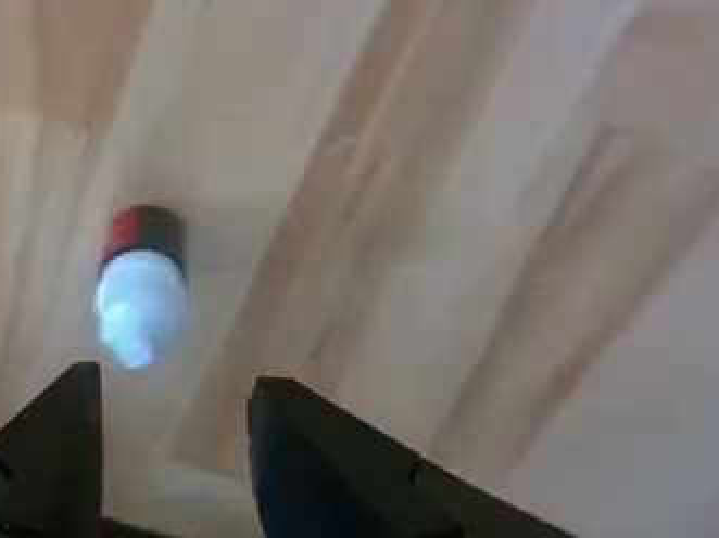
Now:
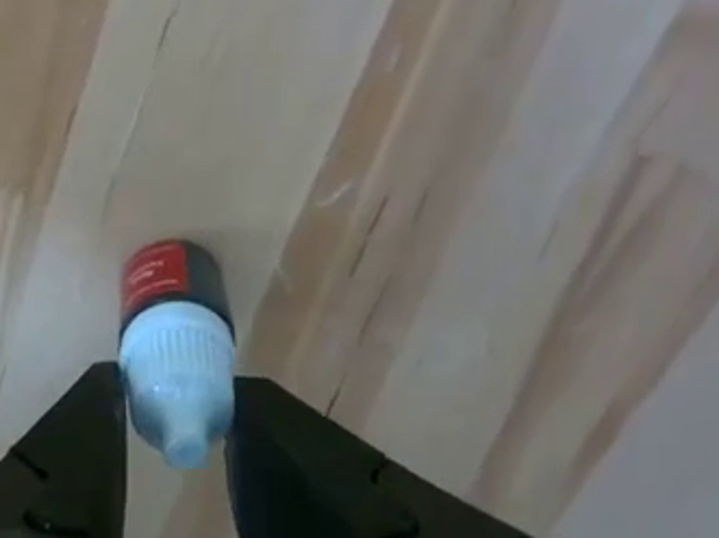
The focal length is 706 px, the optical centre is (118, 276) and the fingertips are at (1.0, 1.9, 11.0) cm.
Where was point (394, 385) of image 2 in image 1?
[385, 311]
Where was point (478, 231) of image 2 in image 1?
[460, 186]
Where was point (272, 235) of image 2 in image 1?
[285, 176]
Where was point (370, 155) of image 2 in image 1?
[366, 117]
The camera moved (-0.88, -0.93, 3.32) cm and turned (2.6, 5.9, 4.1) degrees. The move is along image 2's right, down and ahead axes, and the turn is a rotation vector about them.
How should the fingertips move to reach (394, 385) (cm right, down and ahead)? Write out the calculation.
Same point in image 1: (385, 311)
Lens distortion: small
Corrected for the turn = (385, 311) rotated by (-2.6, -5.9, -4.1) degrees = (308, 325)
Shift in x = 308 − 394 = -86 px
Pixels from centre = 308 − 118 = 190 px
Depth = (focal length × move right − pixels from centre × move ahead) / shift = (706 × (-0.88) − 190 × 3.32) / (-86) = (-621.28 − 630.8) / (-86) = -1252.08 / (-86) = 14.6 cm
Right of the camera = (x − centre x) × depth / focal length = (394 − 118) × 14.6 / 706 = 5.7 cm
Down from the camera = (y − centre y) × depth / focal length = (385 − 276) × 14.6 / 706 = 2.3 cm
Offset = (right, down, depth) − fingertips = (5.7, 2.3, 14.6) − (1.0, 1.9, 11.0) = (4.7, 0.4, 3.6) cm
Would closing now pinch that exact spot? no
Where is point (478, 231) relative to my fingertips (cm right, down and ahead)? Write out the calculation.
Same point in image 1: (460, 186)
Lens distortion: small
Corrected for the turn = (460, 186) rotated by (-2.6, -5.9, -4.1) degrees = (367, 201)
Shift in x = 367 − 478 = -111 px
Pixels from centre = 367 − 118 = 249 px
Depth = (focal length × move right − pixels from centre × move ahead) / shift = (706 × (-0.88) − 249 × 3.32) / (-111) = (-621.28 − 826.68) / (-111) = -1447.96 / (-111) = 13.0 cm
Right of the camera = (x − centre x) × depth / focal length = (478 − 118) × 13.0 / 706 = 6.6 cm
Down from the camera = (y − centre y) × depth / focal length = (231 − 276) × 13.0 / 706 = -0.8 cm
Offset = (right, down, depth) − fingertips = (6.6, -0.8, 13.0) − (1.0, 1.9, 11.0) = (5.6, -2.7, 2.0) cm
Would closing now pinch that exact spot? no
